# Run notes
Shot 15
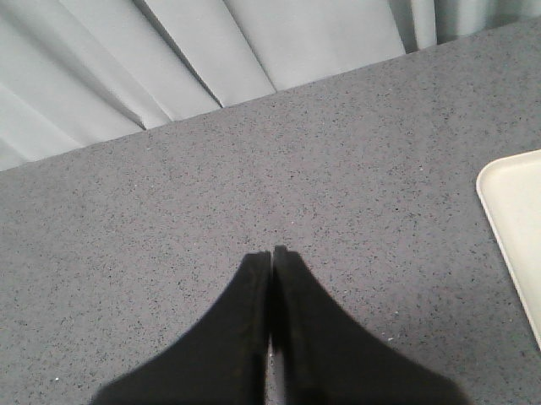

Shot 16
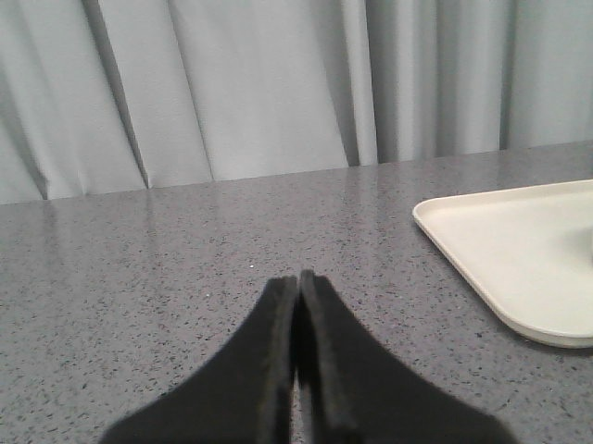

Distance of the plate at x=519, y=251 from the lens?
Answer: 345 mm
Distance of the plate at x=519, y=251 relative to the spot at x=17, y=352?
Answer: 355 mm
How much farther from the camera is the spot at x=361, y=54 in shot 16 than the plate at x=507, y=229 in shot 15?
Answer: 182 mm
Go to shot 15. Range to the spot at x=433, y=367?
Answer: 375 mm
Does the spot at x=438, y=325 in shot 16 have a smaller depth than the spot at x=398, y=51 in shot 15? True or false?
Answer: true
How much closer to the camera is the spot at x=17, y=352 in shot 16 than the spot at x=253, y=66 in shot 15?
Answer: 292 mm
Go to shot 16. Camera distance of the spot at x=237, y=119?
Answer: 616 mm
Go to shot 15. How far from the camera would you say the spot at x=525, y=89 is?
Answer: 491 mm
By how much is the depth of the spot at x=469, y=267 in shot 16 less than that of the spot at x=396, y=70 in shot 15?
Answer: 242 mm
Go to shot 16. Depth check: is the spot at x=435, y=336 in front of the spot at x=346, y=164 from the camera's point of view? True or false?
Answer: true
